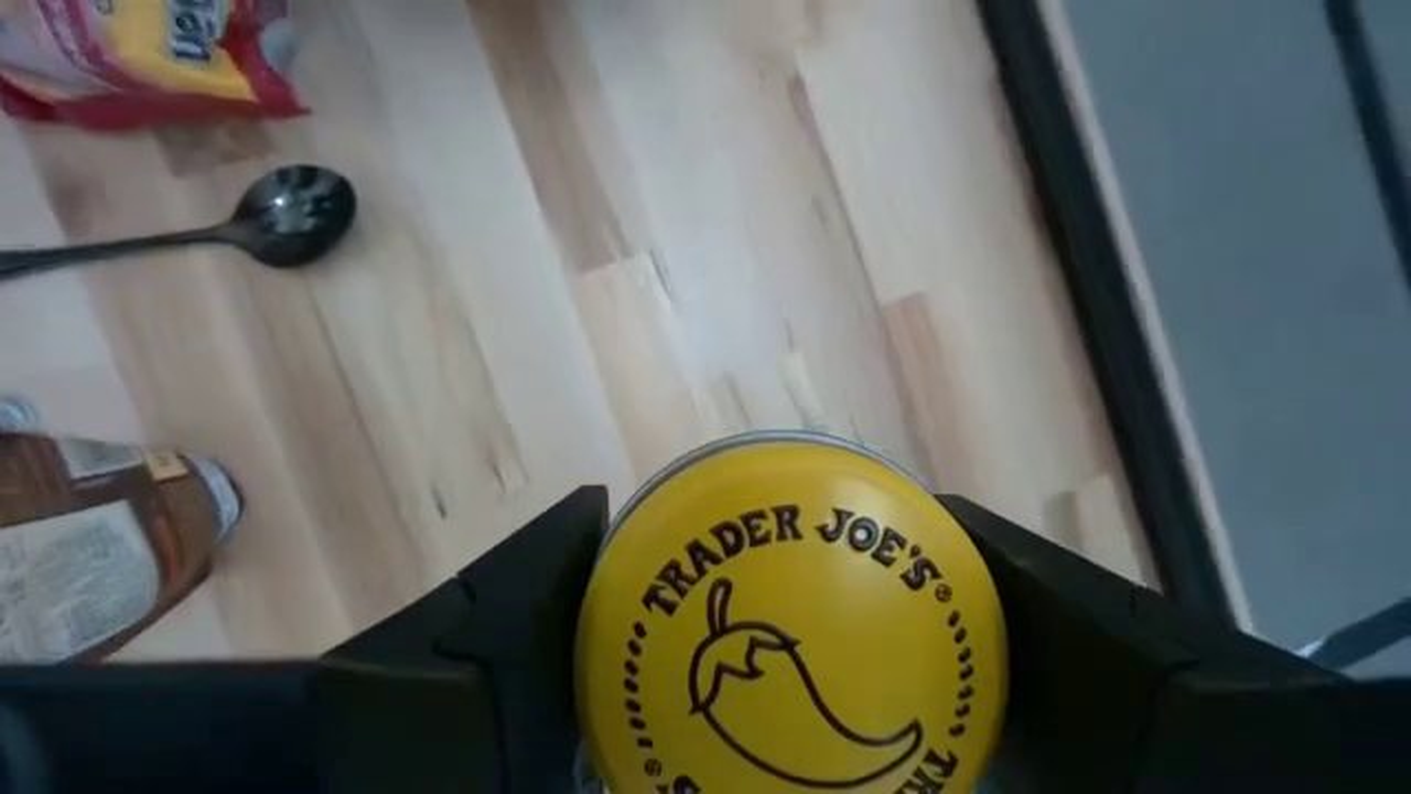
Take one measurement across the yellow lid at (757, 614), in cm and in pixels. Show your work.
Actual size ≈ 4.5 cm
Edges: (583, 614), (999, 614)
Apparent size = 999 − 583 = 416 px
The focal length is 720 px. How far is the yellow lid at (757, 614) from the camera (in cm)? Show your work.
Distance = focal length × actual size / apparent size = 720 × 4.5 / 416 = 7.8 cm
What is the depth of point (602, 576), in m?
0.077
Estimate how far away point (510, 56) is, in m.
0.306
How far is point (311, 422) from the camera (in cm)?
29.2
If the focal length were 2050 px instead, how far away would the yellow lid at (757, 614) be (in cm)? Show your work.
Distance = focal length × actual size / apparent size = 2050 × 4.5 / 416 = 22.2 cm
